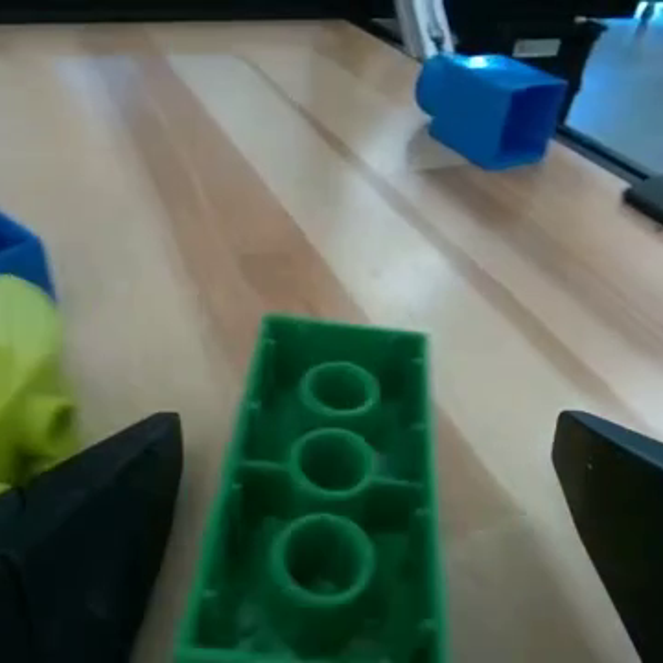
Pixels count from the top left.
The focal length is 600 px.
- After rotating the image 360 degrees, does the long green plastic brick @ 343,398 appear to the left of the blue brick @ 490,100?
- yes
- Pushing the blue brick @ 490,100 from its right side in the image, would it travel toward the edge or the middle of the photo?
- the middle
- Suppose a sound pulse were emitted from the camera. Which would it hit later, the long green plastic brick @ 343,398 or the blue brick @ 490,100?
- the blue brick
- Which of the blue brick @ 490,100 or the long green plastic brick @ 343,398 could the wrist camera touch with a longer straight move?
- the blue brick
